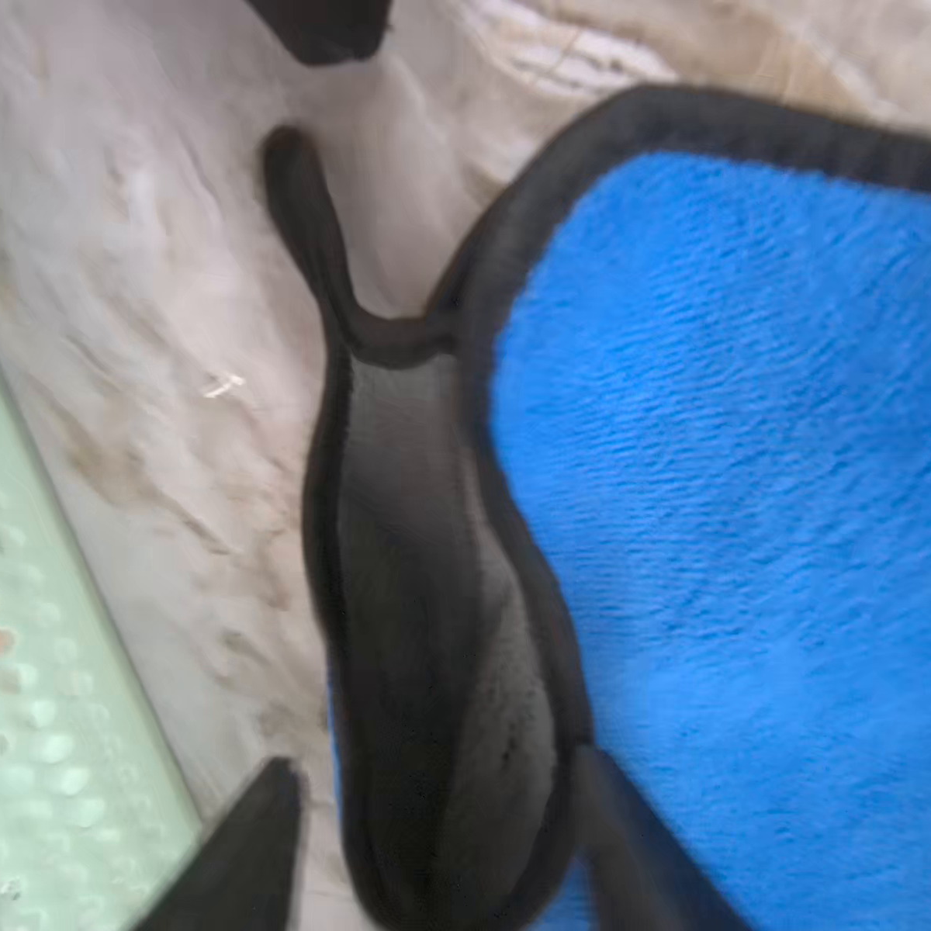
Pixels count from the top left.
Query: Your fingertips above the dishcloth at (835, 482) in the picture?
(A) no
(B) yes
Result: (A)
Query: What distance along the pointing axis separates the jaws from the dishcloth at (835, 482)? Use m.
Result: 0.011 m
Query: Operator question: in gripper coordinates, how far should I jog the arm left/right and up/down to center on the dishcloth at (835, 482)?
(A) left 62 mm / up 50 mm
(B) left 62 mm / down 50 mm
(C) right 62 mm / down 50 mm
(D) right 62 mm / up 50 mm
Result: (D)
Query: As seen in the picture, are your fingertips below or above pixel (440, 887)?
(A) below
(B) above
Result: (B)
